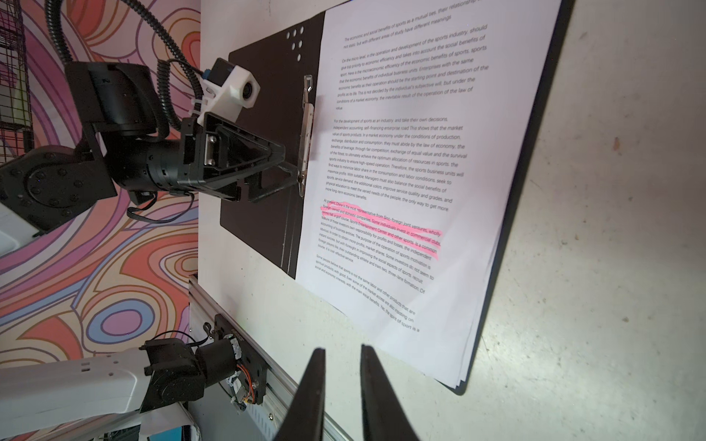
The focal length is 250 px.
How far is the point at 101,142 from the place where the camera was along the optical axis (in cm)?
27.4

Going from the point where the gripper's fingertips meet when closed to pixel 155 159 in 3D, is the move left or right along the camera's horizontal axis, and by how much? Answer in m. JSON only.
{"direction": "left", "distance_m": 0.200}

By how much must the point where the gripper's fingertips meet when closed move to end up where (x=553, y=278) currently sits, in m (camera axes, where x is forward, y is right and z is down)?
(0.061, 0.135, -0.016)

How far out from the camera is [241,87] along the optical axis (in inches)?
11.49

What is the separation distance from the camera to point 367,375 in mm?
76

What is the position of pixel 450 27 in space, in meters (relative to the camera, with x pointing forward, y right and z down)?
(0.193, 0.086, -0.141)

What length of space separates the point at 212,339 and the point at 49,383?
0.243m

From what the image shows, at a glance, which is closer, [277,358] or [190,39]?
[277,358]

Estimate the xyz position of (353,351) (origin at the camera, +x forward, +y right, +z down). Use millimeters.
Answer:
(274, 13, 136)

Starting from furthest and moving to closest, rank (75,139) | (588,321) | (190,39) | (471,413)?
(190,39) → (75,139) → (471,413) → (588,321)

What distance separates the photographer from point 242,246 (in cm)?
45.1

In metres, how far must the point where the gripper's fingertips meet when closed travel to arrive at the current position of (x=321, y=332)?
0.231

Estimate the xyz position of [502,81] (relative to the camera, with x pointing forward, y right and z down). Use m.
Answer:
(0.171, 0.112, -0.090)

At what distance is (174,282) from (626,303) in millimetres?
791

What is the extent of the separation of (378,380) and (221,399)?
0.606 meters

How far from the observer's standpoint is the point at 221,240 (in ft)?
1.697

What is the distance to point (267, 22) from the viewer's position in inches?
14.76

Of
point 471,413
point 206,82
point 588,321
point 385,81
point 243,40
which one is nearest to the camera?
point 588,321

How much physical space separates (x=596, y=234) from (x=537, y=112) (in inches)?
3.04

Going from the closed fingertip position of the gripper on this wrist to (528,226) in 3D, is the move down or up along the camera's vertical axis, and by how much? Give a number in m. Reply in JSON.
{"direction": "up", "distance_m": 0.047}

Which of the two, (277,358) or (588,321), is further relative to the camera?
(277,358)

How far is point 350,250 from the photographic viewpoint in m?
0.269

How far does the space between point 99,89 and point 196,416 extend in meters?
0.723

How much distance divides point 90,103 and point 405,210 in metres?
0.314

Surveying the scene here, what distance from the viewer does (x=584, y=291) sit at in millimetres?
146

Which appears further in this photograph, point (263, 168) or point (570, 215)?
point (263, 168)

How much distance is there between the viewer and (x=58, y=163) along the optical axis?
0.746 feet
